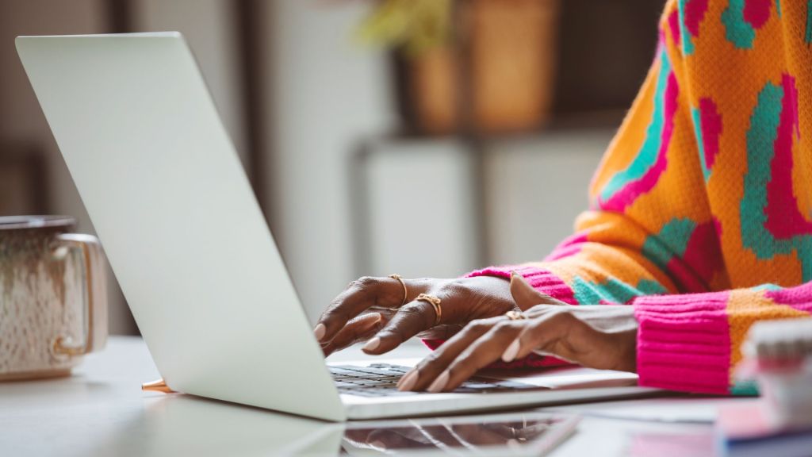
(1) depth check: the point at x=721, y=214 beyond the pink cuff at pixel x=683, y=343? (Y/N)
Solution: Y
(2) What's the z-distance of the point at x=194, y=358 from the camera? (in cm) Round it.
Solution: 112 centimeters
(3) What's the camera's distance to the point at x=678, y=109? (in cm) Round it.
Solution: 145 centimeters
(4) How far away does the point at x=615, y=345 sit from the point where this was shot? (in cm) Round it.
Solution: 110 centimeters
